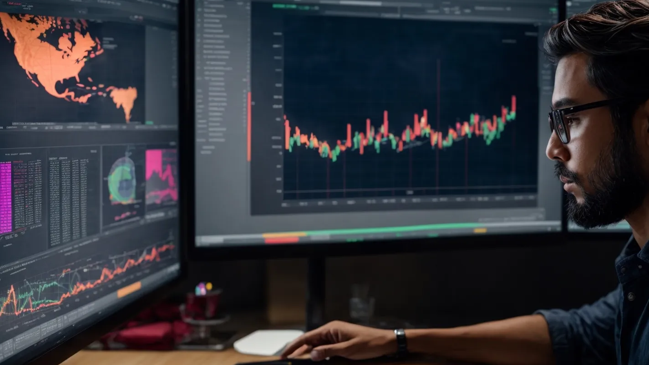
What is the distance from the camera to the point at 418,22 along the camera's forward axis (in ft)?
4.76

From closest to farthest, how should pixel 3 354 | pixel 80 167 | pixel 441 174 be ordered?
pixel 3 354
pixel 80 167
pixel 441 174

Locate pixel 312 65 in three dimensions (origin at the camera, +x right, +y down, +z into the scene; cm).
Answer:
(-2, -22, 140)

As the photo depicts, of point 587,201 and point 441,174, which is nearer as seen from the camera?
point 587,201

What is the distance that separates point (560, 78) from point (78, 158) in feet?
2.43

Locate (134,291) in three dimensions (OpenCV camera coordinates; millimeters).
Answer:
(-312, 180, 1218)

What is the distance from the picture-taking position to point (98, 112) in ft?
3.60

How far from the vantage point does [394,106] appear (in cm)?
145

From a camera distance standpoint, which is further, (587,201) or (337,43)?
(337,43)

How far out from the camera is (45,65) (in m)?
0.98

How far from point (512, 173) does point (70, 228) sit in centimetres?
89

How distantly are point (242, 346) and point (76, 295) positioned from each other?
0.40 metres

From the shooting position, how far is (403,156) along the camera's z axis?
145cm

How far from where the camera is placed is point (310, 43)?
1397 millimetres

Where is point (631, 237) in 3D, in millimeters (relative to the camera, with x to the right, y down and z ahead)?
(497, 89, 1182)

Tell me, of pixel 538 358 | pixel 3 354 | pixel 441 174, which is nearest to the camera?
pixel 3 354

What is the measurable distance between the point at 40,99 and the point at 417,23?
2.49 feet

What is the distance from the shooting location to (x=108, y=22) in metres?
1.12

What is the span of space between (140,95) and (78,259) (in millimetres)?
309

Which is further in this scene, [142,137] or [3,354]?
[142,137]

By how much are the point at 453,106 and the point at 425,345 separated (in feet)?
1.60

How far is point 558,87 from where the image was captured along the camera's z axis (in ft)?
3.83

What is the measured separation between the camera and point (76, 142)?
1.03 m
